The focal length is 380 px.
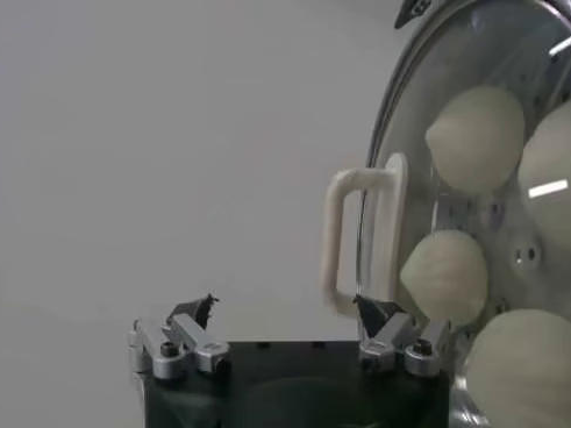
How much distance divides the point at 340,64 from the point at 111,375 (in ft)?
2.15

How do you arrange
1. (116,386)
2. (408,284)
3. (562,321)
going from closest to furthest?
(562,321) < (408,284) < (116,386)

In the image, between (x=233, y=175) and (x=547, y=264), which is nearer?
(x=547, y=264)

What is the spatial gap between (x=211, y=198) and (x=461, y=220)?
1.277ft

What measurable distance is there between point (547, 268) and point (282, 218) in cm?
40.9

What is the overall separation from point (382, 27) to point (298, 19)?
16.7cm

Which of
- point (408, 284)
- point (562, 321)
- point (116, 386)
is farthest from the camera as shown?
point (116, 386)

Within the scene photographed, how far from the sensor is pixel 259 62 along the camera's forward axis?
715 mm

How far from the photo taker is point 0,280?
55.3 cm

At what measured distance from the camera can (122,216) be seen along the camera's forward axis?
1.937 feet

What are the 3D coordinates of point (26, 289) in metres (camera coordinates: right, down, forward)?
(-0.394, 0.114, 0.554)

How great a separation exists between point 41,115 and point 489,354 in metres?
0.69

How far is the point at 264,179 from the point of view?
641 mm

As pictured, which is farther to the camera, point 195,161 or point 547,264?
point 195,161

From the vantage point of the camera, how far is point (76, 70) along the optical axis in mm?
638

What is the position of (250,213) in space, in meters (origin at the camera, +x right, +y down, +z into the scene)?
(-0.057, -0.001, 0.619)

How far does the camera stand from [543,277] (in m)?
0.26

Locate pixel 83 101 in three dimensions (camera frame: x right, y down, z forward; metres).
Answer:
(-0.343, -0.190, 0.630)

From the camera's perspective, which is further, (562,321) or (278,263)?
(278,263)

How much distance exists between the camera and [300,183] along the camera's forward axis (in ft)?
2.12

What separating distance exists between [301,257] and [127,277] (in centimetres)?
26.8

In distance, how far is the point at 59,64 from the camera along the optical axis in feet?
2.08

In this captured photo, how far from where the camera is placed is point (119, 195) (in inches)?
23.64
